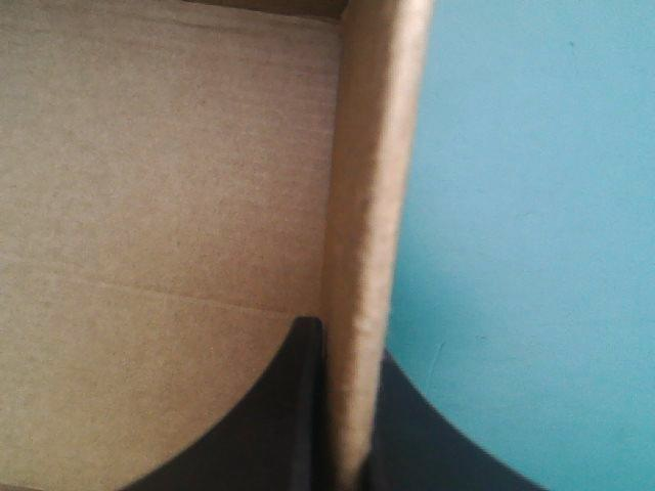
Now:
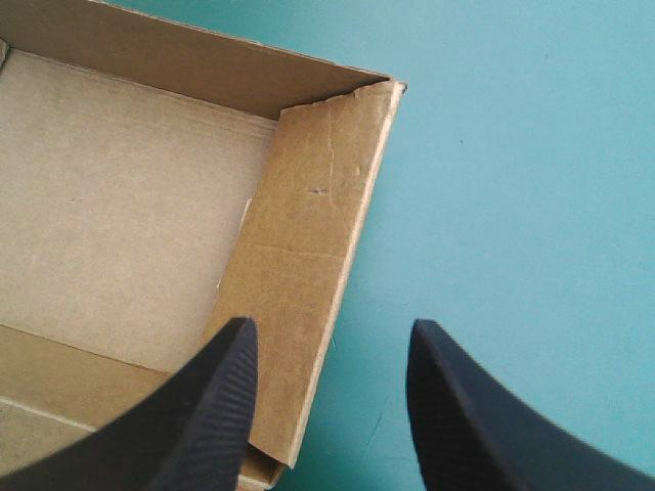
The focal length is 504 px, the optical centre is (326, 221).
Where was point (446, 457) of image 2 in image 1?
on the gripper
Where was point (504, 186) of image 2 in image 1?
[653, 124]
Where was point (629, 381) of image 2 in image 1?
out of view
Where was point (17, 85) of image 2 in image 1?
out of view
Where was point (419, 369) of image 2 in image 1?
on the gripper
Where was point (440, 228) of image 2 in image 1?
[539, 206]
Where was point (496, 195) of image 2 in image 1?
[640, 142]
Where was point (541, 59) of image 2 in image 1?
out of view
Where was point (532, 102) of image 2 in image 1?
out of view
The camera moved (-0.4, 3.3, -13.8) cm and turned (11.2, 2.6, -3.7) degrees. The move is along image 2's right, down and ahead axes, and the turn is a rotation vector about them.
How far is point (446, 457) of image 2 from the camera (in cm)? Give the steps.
Match in image 1: it moves with the camera, so can't triangulate
Depth ≈ 9.0 cm
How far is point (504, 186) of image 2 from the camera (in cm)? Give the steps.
Match in image 1: (653, 124)
Lens distortion: small
With the camera's turn undone = (653, 124) rotated by (-11.2, -2.6, 3.7) degrees = (619, 245)
Disparity in x = 619 - 504 = 115 px
Pixels from centre = 619 - 326 = 293 px
Depth = (focal length * move right - pixels from centre * move ahead) / disparity = (504 * (-0.4) - 293 * (-13.8)) / 115 = (-201.6 - (-4043.4)) / 115 = 3841.8 / 115 = 33.4 cm
